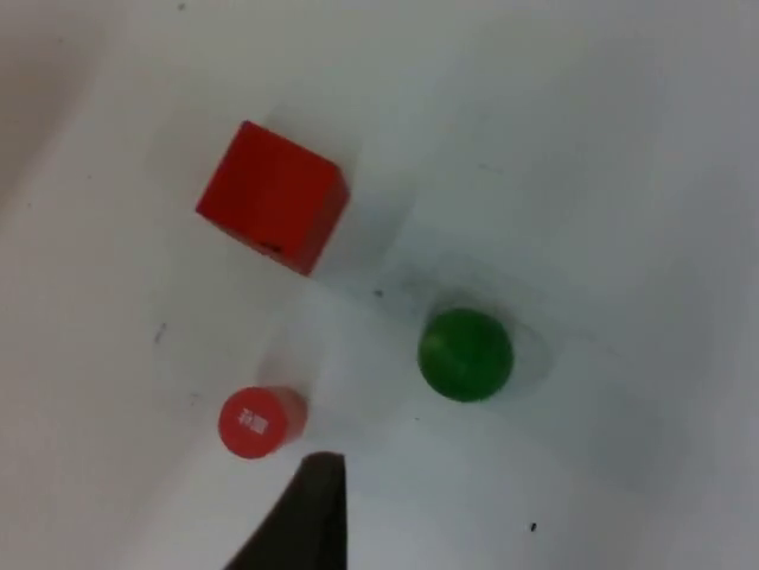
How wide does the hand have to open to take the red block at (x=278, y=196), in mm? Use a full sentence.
A gripper closing on the red block at (x=278, y=196) needs an opening of about 61 mm.
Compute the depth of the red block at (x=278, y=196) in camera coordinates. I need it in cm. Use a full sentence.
Looking through the camera, the red block at (x=278, y=196) is about 31.7 cm away.
